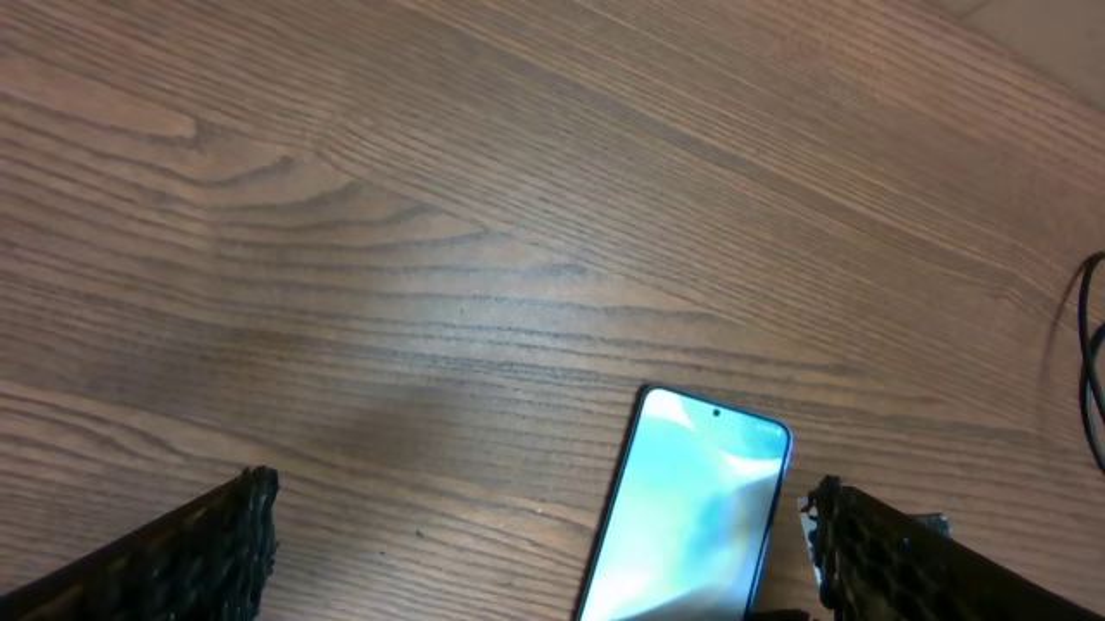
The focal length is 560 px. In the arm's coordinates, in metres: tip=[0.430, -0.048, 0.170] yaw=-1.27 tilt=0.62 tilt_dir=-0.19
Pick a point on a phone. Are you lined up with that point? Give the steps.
Phone: at (681, 549)
Spot straight below the gripper: (431, 410)
Gap right in the picture ≈ 0.129 m
Gap up in the picture ≈ -0.074 m
Picture right, in the arm's axes = (cos(yaw), sin(yaw)) = (cos(-1.27), sin(-1.27)) = (0.296, -0.955)
Picture up, in the arm's axes = (-sin(yaw), cos(yaw)) = (0.955, 0.296)
Move = gap right × picture right + gap up × picture up = 0.129 × (0.296, -0.955) + (-0.074) × (0.955, 0.296) = (-0.032, -0.145) m
Target = tip + move = (0.430, -0.048) + (-0.032, -0.145) = (0.398, -0.193) m
Distance to move = √((-0.032)² + (-0.145)²) = 0.148 m
Lined up (within 0.02 m)? 0.148 ≥ 0.02, so no
